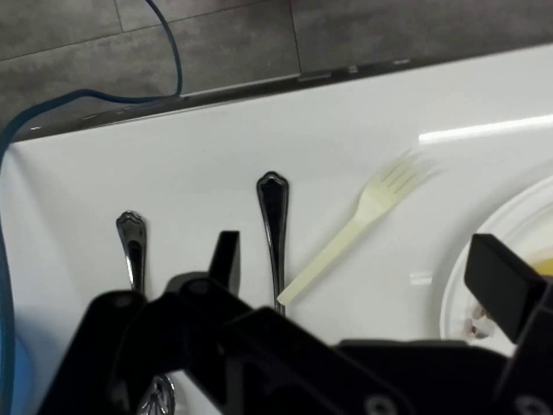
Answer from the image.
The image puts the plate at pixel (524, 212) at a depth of 11.1 inches.
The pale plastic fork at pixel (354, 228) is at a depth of 12.5 inches.
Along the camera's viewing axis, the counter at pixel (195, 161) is 12.6 inches out.
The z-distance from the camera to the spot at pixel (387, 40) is 43.2 inches.
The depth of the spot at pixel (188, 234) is 13.3 inches.
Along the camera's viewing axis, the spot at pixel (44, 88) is 49.9 inches out.
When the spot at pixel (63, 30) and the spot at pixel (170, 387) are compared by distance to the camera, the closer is the spot at pixel (170, 387).
